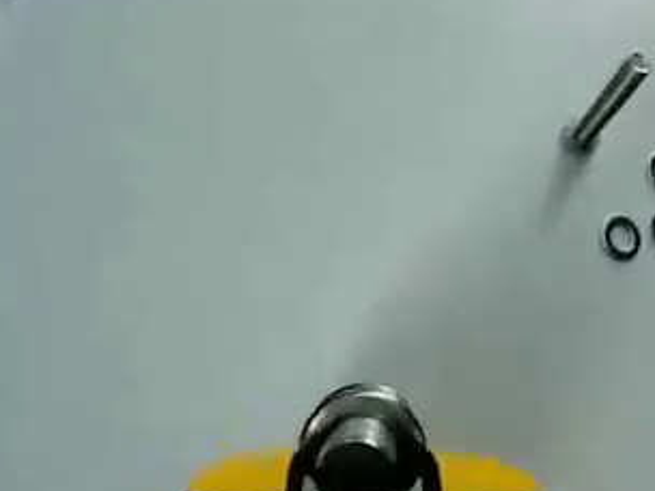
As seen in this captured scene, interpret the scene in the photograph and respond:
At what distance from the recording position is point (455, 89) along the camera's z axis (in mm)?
187

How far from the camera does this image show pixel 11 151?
0.703 feet

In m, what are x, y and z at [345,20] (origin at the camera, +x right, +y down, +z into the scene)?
(0.008, -0.110, 0.204)

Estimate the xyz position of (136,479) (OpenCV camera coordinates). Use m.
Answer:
(-0.082, 0.098, 0.162)

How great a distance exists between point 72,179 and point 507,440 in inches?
8.97

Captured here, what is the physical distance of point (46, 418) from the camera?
173mm

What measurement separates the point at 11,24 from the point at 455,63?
1.022 feet

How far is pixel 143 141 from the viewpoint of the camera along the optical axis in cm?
20.1

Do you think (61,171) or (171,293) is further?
(61,171)

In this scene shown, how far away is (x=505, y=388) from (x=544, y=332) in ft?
0.09

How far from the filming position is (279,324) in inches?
6.74

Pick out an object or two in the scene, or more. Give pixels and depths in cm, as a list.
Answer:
- white table (177, 115): 20.2 cm

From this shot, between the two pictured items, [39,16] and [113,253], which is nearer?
[113,253]

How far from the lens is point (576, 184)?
0.558 feet

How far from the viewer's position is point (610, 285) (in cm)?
15.8

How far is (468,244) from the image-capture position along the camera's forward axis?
0.557ft

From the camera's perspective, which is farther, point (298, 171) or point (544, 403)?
point (298, 171)

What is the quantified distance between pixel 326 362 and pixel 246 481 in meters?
0.08
